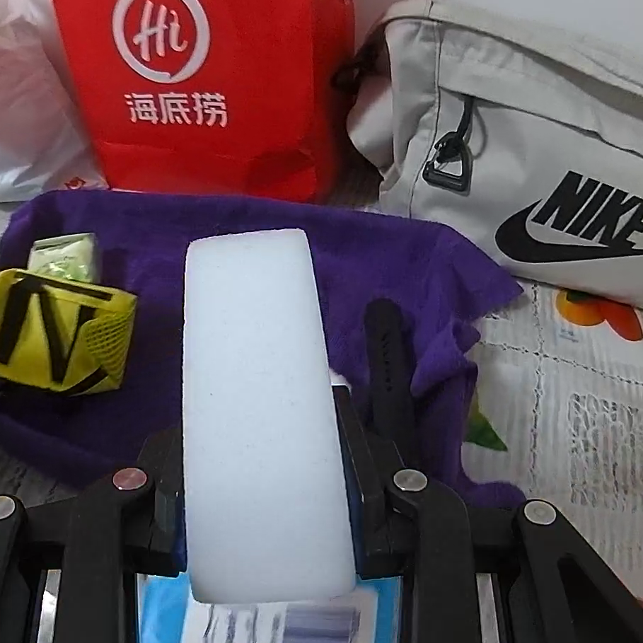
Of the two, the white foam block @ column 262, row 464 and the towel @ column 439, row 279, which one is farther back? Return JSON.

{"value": "towel"}

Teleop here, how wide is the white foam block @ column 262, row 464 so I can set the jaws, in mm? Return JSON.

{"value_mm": 31}

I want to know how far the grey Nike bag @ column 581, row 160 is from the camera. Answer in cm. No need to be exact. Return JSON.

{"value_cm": 21}

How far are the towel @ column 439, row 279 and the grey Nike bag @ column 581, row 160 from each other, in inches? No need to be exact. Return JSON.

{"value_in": 5}

